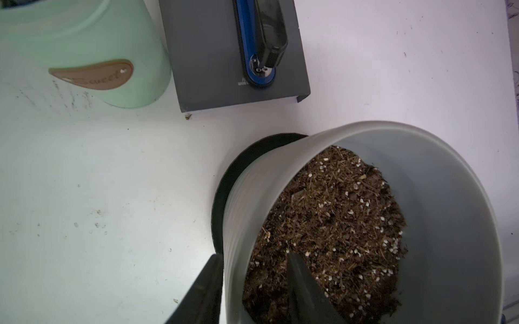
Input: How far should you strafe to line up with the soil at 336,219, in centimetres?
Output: 8.0 cm right.
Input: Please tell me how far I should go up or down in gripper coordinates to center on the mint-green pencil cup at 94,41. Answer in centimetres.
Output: 10.0 cm up.
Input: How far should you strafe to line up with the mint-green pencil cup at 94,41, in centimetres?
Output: 11.0 cm left.
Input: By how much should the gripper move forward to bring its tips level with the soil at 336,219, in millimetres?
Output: 75 mm.
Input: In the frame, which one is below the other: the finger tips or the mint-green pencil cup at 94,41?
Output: The finger tips.
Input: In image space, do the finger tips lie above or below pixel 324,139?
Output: Below.
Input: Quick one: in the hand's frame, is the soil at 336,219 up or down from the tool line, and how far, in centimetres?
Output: 4.4 cm down.
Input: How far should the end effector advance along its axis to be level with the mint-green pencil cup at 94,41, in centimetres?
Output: 8.2 cm.
